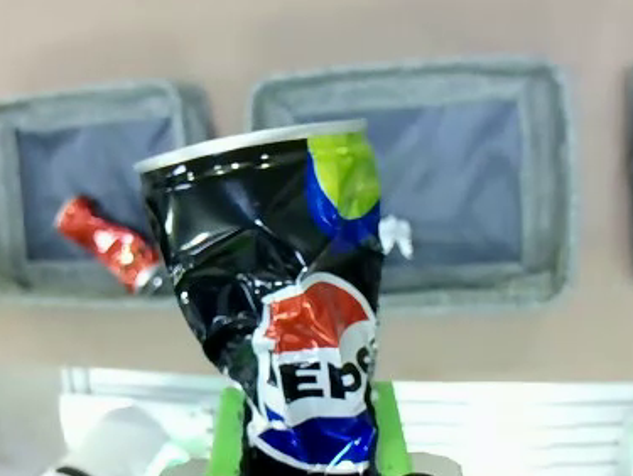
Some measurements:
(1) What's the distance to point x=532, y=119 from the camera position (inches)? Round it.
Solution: Relative to the camera, point x=532, y=119 sits at a depth of 22 inches.
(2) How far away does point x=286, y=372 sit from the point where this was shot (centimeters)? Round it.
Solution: Point x=286, y=372 appears at a camera distance of 11 centimeters.
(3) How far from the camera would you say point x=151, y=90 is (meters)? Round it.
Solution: The distance between the lens and point x=151, y=90 is 0.58 meters.
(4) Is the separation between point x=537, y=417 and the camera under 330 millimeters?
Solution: Nope.
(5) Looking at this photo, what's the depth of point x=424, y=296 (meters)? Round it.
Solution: Point x=424, y=296 lies at roughly 0.56 meters from the camera.
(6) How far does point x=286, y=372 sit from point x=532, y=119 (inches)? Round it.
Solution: The segment joining point x=532, y=119 and point x=286, y=372 has a length of 21 inches.
